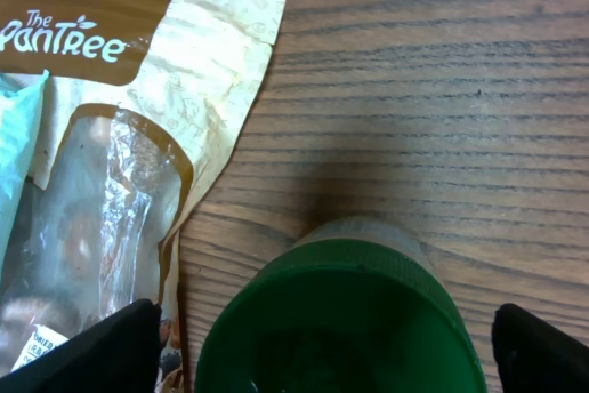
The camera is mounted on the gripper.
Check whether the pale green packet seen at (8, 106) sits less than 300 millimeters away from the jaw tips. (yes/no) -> yes
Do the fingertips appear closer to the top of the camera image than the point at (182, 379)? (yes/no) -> yes
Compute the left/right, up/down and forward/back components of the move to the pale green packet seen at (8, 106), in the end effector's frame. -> 119 millimeters to the left; 42 millimeters up; 60 millimeters forward
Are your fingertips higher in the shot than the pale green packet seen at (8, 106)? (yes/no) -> no
